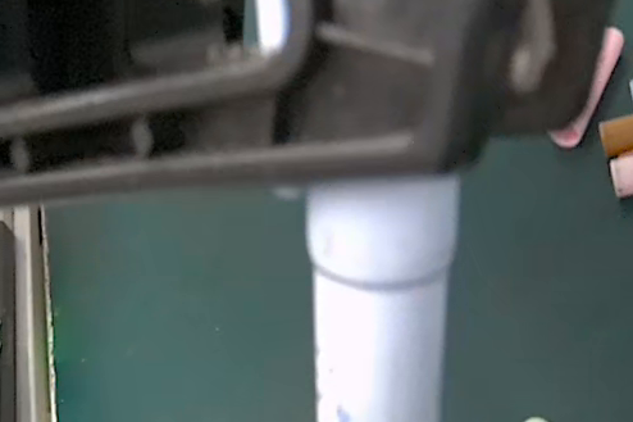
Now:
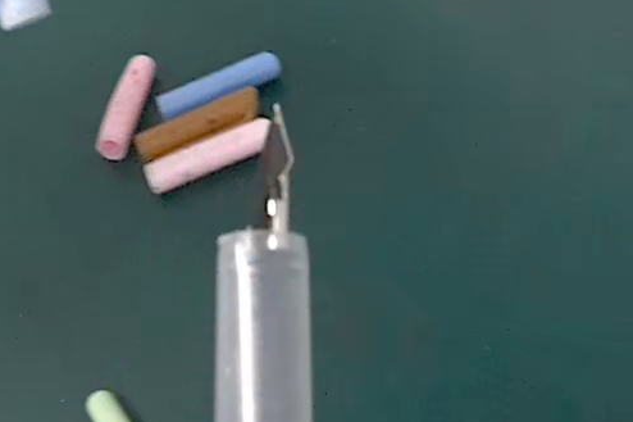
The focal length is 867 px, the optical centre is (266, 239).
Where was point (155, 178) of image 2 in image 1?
[621, 179]
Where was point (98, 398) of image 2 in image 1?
out of view
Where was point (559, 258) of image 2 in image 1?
out of view
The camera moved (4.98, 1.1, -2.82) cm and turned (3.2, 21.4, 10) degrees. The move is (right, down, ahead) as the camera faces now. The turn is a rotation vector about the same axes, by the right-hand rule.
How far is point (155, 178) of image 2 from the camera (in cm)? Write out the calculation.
In image 1: (621, 179)
Lens distortion: small
Corrected for the turn = (621, 179) rotated by (-3.2, -21.4, -10) degrees = (270, 201)
Shift in x = 270 - 155 = 115 px
Pixels from centre = 270 - 266 = 4 px
Depth = (focal length · move right - pixels from centre · move ahead) / shift = (867 · 4.98 - 4 · (-2.82)) / 115 = (4317.66 - (-11.28)) / 115 = 4328.94 / 115 = 37.6 cm
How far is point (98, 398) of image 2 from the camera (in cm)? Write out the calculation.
In image 1: out of view, so can't triangulate
Depth ≈ 31.0 cm
